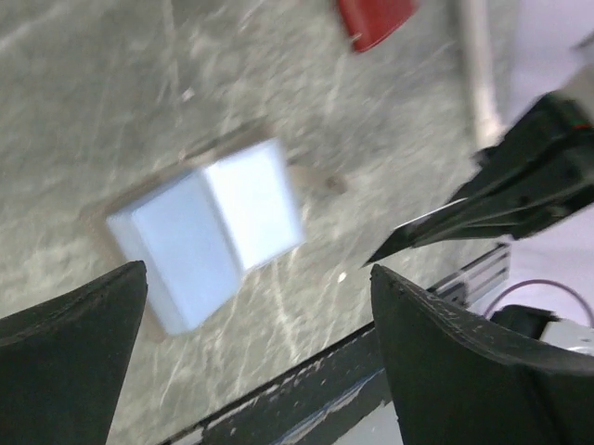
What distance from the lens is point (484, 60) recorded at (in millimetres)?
525

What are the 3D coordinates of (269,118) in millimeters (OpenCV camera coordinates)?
(-23, -85, 325)

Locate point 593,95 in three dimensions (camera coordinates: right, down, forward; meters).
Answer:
(0.173, -0.074, 0.242)

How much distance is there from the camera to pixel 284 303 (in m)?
0.37

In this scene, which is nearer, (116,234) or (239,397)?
(116,234)

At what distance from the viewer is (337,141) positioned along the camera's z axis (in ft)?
1.27

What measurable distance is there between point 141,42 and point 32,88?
7.1 centimetres

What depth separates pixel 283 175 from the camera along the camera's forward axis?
296mm

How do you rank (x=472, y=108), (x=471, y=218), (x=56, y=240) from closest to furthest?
(x=56, y=240) < (x=471, y=218) < (x=472, y=108)

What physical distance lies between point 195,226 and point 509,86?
2.008 feet

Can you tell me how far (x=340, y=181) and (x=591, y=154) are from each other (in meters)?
0.20

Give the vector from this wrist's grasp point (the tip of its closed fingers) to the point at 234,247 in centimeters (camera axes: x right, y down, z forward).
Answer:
(-3.3, 0.1, 15.4)

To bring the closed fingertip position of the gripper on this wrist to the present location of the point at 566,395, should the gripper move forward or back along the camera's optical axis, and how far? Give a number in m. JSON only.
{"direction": "back", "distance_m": 0.096}

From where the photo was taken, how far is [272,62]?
31.8 cm

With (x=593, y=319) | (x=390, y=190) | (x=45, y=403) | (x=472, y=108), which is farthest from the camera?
(x=593, y=319)

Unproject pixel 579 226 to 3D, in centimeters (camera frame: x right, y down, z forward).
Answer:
(47.1, 0.7, 69.1)

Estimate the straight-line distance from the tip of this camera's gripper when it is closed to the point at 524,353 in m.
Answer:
0.09

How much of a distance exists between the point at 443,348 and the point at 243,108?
25.5 centimetres

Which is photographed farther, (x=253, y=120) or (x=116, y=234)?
(x=253, y=120)

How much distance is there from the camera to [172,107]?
0.26 metres

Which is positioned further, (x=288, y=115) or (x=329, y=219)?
(x=329, y=219)

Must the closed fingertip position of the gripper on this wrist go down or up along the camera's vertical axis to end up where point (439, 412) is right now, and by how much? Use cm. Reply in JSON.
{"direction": "down", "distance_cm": 2.4}

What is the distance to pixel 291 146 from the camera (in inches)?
13.63

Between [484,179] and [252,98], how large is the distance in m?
0.18

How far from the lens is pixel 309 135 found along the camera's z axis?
36.0cm

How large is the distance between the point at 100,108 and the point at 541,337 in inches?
19.46

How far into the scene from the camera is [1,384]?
0.07 meters
